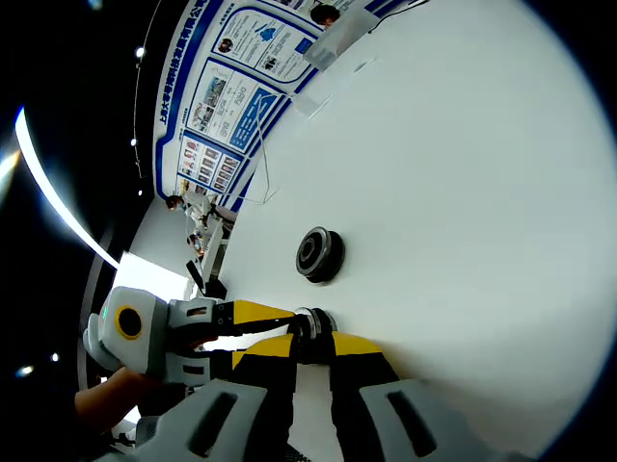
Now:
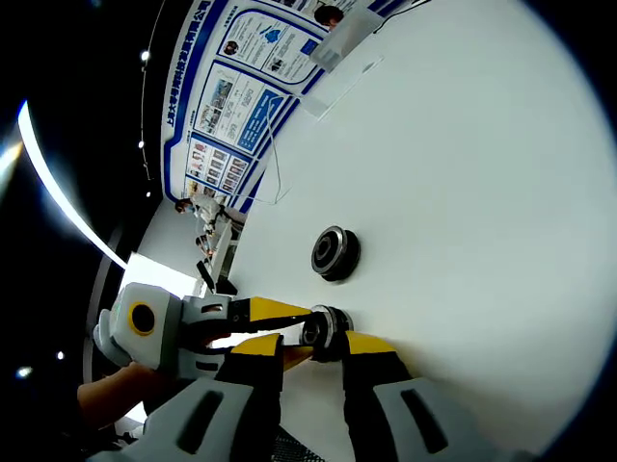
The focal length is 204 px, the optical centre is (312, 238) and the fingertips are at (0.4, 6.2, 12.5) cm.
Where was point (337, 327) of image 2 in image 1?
[321, 329]
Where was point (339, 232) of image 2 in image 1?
[323, 233]
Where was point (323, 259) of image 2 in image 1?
[307, 260]
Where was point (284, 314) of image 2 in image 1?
[268, 316]
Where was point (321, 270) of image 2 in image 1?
[305, 272]
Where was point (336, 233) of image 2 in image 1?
[321, 234]
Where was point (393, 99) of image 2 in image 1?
[384, 99]
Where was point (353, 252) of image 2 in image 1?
[337, 253]
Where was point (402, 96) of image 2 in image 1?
[393, 96]
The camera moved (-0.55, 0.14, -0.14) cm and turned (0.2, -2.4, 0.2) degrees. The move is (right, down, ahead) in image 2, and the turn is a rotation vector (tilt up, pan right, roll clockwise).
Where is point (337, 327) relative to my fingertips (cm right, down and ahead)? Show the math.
In image 1: (321, 329)
Lens distortion: small
Without the rotation = (321, 329) rotated by (-0.2, 2.4, -0.2) degrees = (330, 330)
Disparity in x = 330 - 337 = -7 px, too small to triangulate
Estimated depth ≈ 12.1 cm
Right of the camera ≈ 1.6 cm
Down from the camera ≈ 5.7 cm
Offset = (right, down, depth) - fingertips = (1.6, 5.7, 12.1) - (0.4, 6.2, 12.5) = (1.2, -0.5, -0.4) cm
Between the fingers? yes
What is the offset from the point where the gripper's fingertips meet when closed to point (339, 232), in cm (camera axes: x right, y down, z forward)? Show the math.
In image 1: (323, 233)
Lens distortion: small
Without the rotation = (323, 233) rotated by (-0.2, 2.4, -0.2) degrees = (332, 234)
Disparity in x = 332 - 339 = -7 px, too small to triangulate
Estimated depth ≈ 15.5 cm
Right of the camera = (x - centre x) × depth / focal length = (339 - 312) × 15.5 / 204 = 2.1 cm
Down from the camera = (y - centre y) × depth / focal length = (232 - 238) × 15.5 / 204 = -0.5 cm
Offset = (right, down, depth) - fingertips = (2.1, -0.5, 15.5) - (0.4, 6.2, 12.5) = (1.7, -6.7, 3.0) cm
Between the fingers? no
